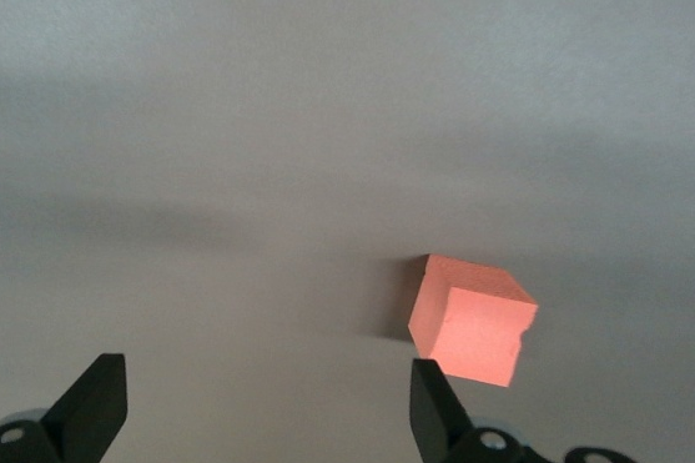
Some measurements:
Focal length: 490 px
Question: Is the orange block @ (472,315) on the gripper's right or left side?
Answer: right

Question: How far should I advance the hand so its fingertips are level with the orange block @ (472,315)?
Answer: 14.4 centimeters

